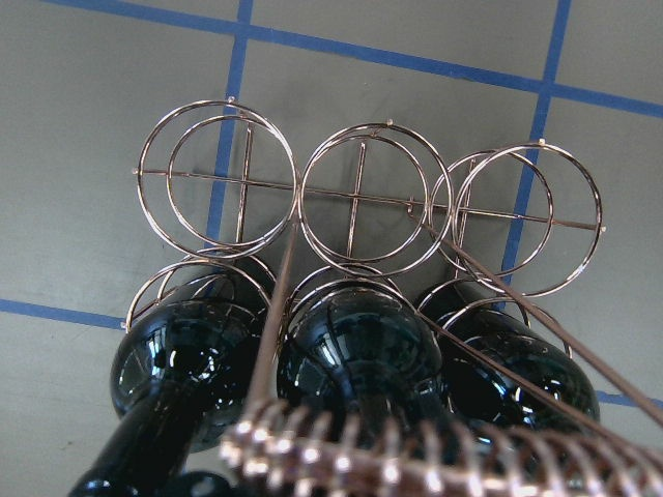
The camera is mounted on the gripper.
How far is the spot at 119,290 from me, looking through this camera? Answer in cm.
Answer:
I'd say 38.1 cm.
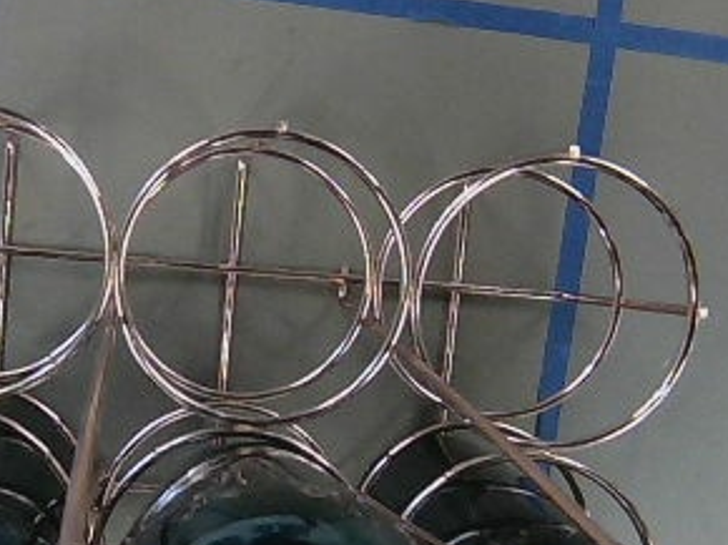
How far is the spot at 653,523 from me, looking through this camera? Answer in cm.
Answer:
I'd say 48.1 cm.
